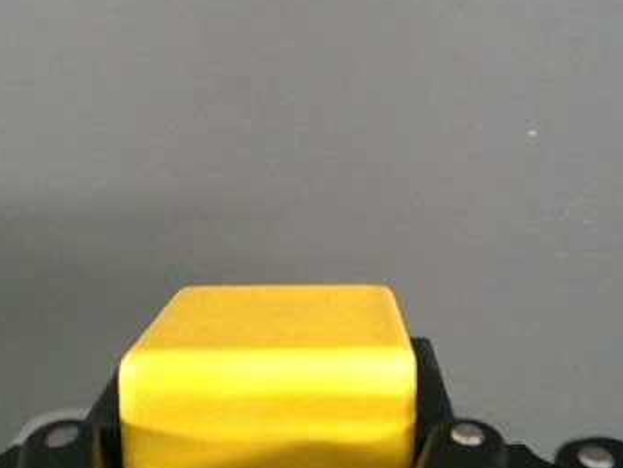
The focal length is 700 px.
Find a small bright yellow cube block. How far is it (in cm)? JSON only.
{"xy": [269, 396], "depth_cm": 11.2}
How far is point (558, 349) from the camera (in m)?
0.585
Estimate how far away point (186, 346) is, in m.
0.116
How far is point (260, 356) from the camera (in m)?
0.114
